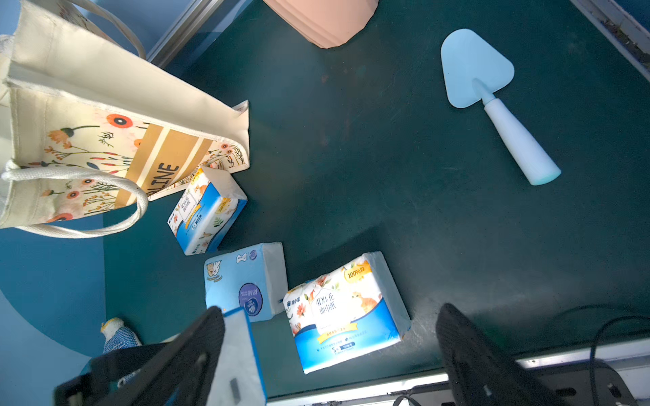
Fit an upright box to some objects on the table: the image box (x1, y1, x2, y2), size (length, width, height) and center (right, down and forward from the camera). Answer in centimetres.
1. blue white tissue pack: [284, 252, 411, 374]; [13.1, 8.8, 7.7]; [3.0, 12.3, 30.2] cm
2. light blue trowel: [441, 29, 561, 185]; [19.7, 7.0, 3.2]; [19.4, -11.0, 26.6] cm

